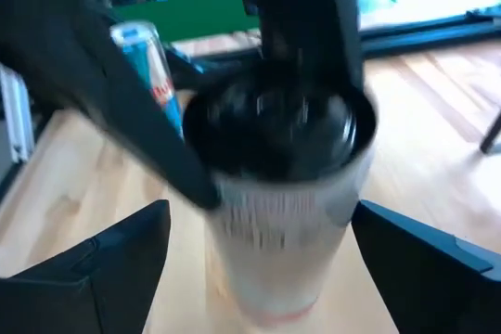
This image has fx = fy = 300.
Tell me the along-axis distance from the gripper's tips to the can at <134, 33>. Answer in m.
About 0.225 metres.
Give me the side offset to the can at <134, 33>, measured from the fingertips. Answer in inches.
4.5 inches to the left.
